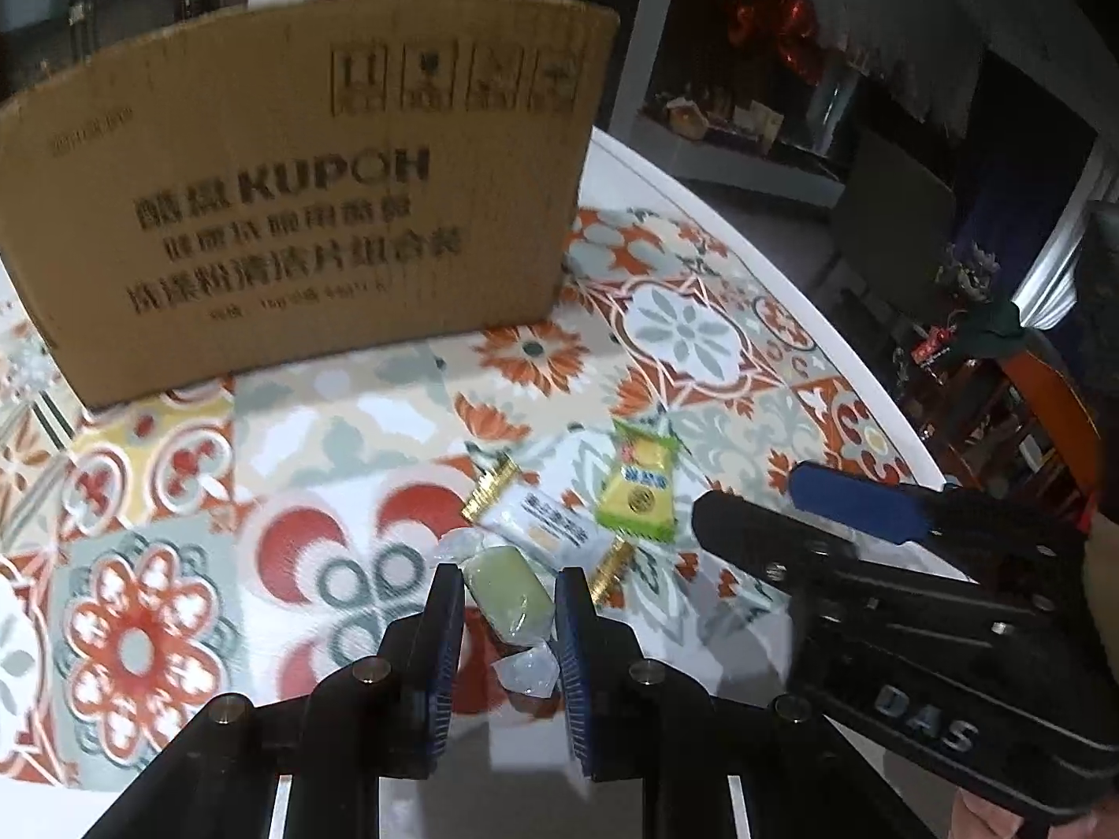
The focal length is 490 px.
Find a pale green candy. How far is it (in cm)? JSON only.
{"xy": [507, 592], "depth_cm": 12.7}
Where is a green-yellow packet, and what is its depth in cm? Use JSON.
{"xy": [634, 504], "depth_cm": 17.3}
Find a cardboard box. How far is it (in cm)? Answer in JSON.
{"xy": [236, 191], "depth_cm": 12.2}
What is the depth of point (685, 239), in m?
0.316
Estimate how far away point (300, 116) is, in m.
0.110
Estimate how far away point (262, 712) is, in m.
0.070
